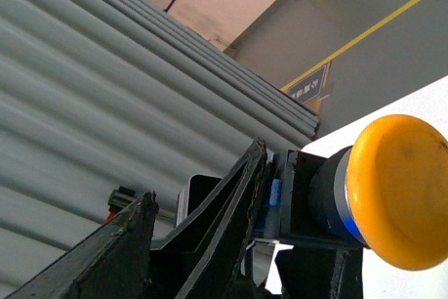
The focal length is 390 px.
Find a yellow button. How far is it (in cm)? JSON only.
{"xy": [409, 192], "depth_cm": 9.0}
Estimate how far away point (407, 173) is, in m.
0.09
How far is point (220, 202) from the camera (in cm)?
14.8
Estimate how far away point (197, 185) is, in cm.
22.0
